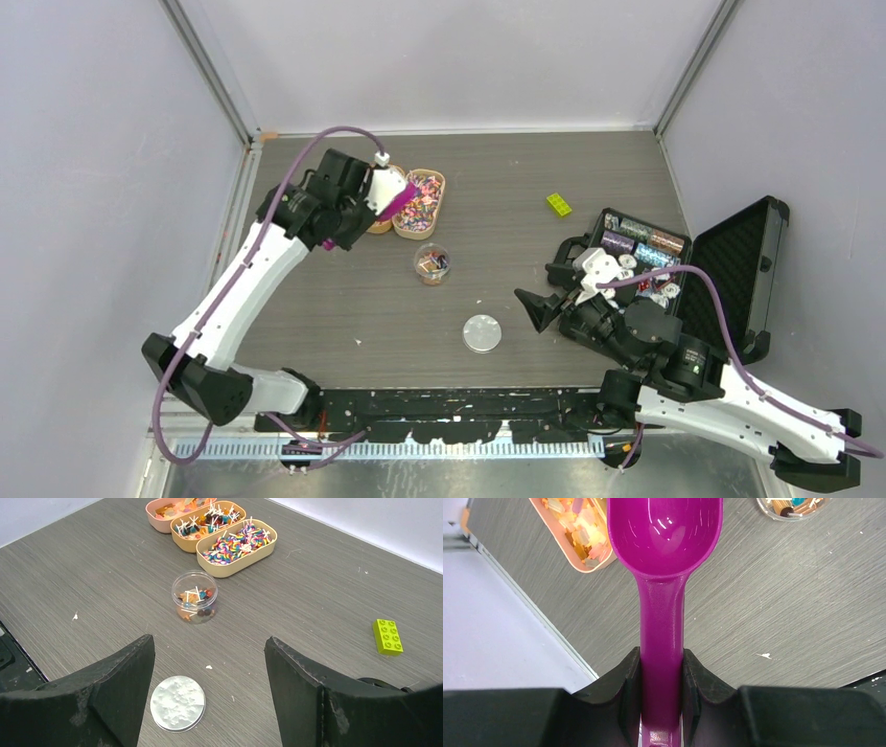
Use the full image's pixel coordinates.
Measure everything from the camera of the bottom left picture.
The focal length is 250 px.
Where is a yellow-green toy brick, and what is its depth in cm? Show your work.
Position in the image: (387, 636)
Edge pixels: (382, 619), (391, 655)
Size in the image = √((391 − 382)² + (655 − 619)²) = 37 px
Physical size ≈ 6.8 cm
Depth = focal length × physical size ÷ size in the image = 250 × 6.8 ÷ 37 = 45.9 cm
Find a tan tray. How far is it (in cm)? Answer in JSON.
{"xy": [238, 543], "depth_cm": 56.7}
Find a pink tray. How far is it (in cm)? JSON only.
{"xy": [179, 502], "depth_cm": 69.1}
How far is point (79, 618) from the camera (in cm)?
47.9
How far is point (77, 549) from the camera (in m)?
0.598
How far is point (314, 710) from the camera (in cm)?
7.7
